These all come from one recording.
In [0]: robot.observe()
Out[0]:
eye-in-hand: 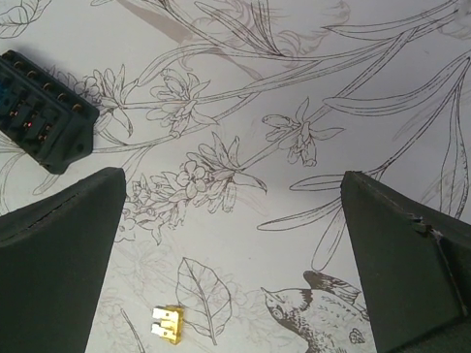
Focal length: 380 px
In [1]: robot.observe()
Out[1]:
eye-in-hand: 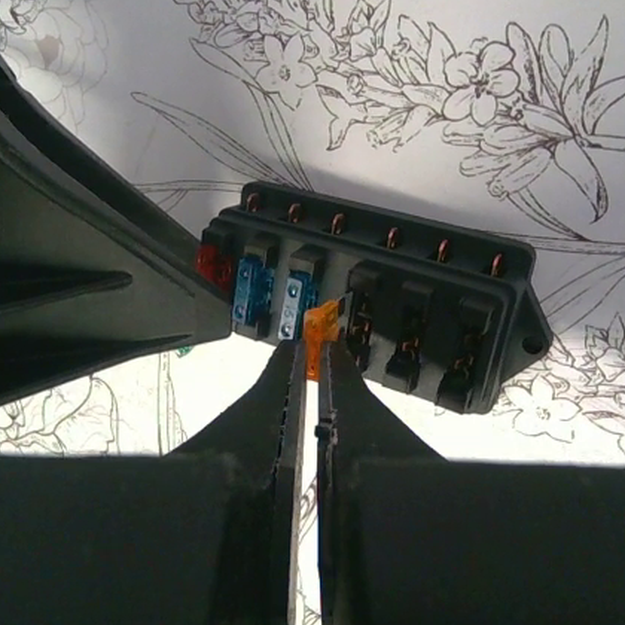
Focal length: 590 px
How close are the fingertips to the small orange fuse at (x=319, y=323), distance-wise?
1.1 centimetres
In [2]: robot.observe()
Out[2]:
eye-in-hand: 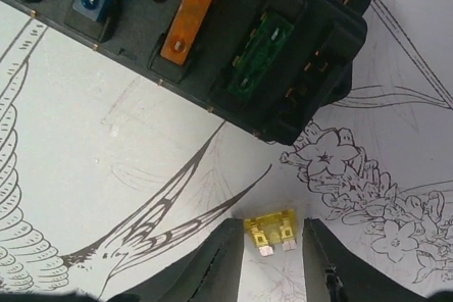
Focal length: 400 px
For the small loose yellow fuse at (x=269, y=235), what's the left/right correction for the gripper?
Right 0.2 centimetres
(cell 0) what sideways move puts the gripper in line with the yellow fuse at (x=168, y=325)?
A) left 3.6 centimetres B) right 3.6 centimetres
A
